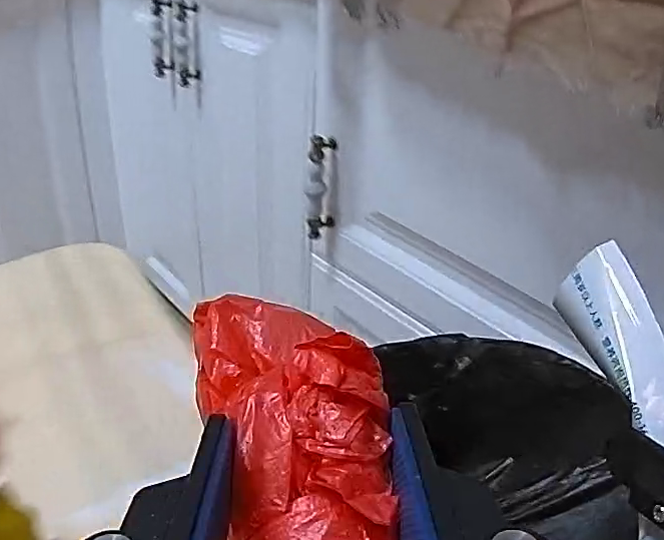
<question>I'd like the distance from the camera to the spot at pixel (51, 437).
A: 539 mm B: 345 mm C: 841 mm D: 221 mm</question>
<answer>D</answer>
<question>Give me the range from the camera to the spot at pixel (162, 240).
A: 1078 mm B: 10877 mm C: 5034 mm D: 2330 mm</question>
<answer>A</answer>
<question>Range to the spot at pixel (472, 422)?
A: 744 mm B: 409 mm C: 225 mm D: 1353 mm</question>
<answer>B</answer>
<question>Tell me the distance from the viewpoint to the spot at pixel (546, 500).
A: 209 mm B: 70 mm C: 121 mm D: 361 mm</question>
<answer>D</answer>
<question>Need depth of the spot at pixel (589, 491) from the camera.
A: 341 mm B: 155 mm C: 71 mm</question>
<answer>A</answer>
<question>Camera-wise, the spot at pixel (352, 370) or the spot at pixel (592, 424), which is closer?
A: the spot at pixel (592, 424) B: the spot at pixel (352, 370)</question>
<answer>B</answer>
